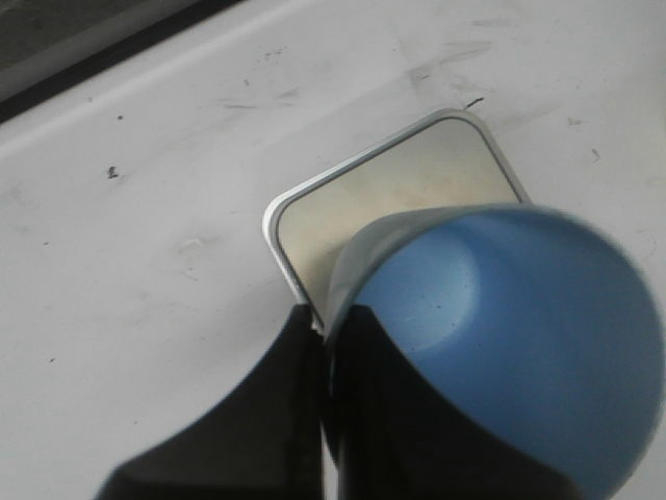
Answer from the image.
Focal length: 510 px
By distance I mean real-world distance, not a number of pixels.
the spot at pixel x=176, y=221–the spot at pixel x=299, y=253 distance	0.089 m
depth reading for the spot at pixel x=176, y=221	0.319 m
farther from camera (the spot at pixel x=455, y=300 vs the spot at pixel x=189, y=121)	The spot at pixel x=189, y=121
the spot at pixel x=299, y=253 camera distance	0.282 m
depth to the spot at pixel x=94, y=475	0.299 m
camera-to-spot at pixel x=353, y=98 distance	0.332 m
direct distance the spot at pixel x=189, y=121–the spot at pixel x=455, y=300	0.212 m
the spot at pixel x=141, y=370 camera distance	0.308 m
